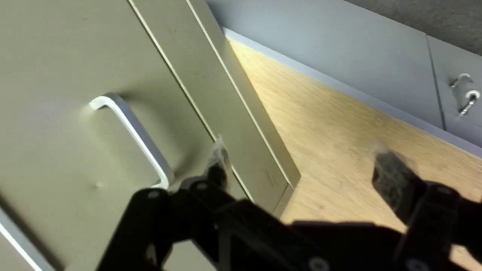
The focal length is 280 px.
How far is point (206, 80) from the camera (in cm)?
34.6
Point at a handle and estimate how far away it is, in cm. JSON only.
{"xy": [139, 137], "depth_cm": 22.5}
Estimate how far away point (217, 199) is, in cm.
10.6
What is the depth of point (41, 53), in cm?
21.2
